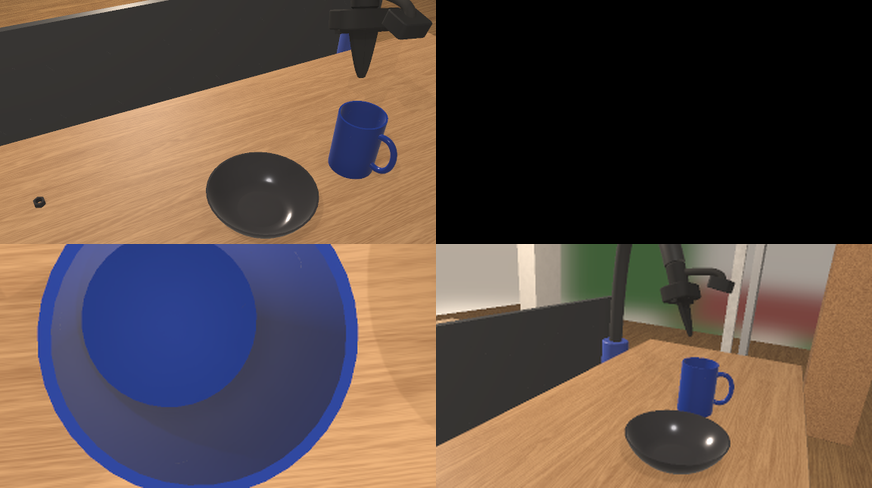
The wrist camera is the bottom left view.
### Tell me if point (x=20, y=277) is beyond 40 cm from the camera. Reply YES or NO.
NO.

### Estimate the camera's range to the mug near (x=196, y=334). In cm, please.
24.7 cm.

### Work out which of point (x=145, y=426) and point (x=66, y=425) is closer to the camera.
Point (x=66, y=425).

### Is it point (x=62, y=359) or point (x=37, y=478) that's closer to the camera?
Point (x=62, y=359).

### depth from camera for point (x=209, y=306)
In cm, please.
24.6 cm.

